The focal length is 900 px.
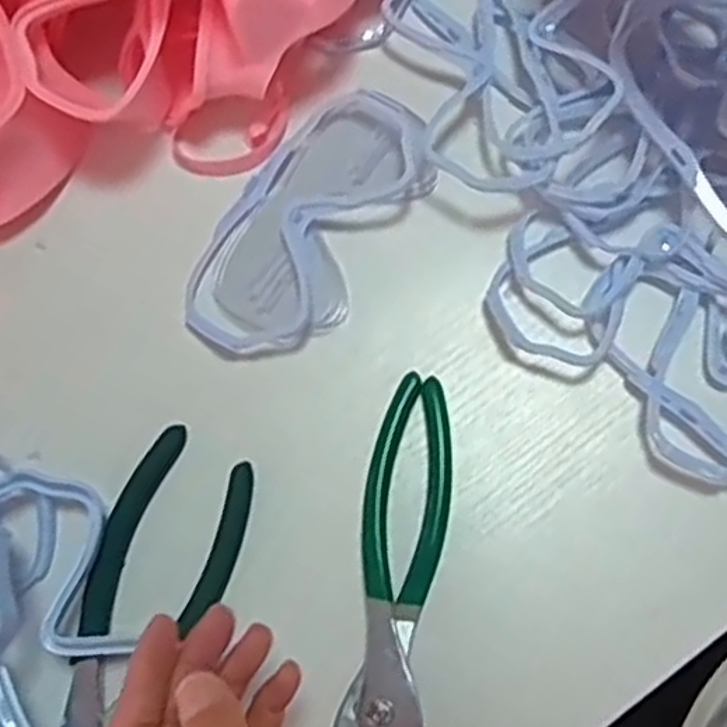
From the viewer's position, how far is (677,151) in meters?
0.430

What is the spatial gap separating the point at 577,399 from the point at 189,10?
0.910 feet

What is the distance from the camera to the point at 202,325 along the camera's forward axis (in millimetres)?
449

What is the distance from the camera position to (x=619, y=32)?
0.438m

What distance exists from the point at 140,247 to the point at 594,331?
0.244 metres

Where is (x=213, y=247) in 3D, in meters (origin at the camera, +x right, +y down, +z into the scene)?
(-0.076, -0.059, 0.467)

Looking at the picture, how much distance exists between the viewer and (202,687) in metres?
0.303

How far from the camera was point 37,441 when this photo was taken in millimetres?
453

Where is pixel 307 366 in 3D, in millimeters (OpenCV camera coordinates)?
(-27, 2, 454)

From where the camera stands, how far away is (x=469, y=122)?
0.480 m

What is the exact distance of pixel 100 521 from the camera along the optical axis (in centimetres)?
42.8

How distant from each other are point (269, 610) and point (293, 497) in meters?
0.054

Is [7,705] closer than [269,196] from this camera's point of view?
Yes

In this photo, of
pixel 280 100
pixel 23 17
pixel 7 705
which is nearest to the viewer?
pixel 7 705

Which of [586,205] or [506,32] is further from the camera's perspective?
[506,32]

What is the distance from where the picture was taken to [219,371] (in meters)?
0.452

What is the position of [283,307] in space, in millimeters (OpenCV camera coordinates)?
(-39, -28, 455)

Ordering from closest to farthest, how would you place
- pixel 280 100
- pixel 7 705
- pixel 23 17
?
pixel 7 705 → pixel 23 17 → pixel 280 100

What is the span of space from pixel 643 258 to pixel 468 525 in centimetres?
15.6

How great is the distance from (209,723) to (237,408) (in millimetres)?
184

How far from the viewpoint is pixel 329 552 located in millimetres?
443

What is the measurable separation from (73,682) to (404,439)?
0.631ft

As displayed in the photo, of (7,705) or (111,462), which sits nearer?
(7,705)
